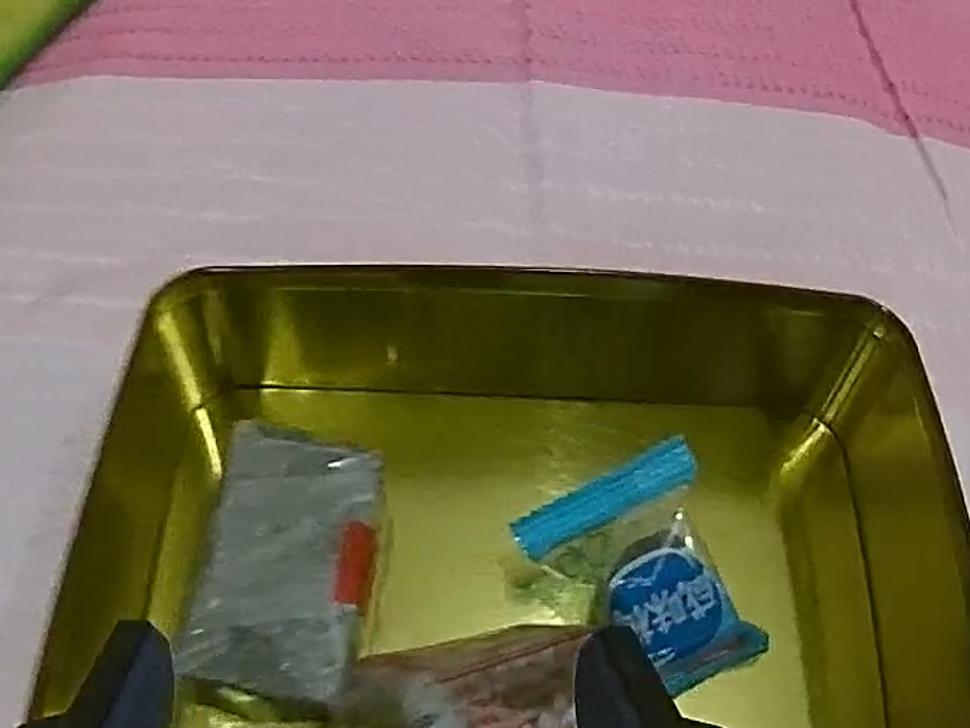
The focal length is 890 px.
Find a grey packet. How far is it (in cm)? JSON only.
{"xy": [281, 573], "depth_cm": 17.6}
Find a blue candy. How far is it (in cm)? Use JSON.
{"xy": [662, 594], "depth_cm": 17.0}
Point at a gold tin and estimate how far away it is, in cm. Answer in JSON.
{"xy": [950, 530], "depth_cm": 15.0}
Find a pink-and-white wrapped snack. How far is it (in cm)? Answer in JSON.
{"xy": [468, 717], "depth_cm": 14.0}
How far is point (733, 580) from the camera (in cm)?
19.5
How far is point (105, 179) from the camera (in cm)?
29.1
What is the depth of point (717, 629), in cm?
17.0
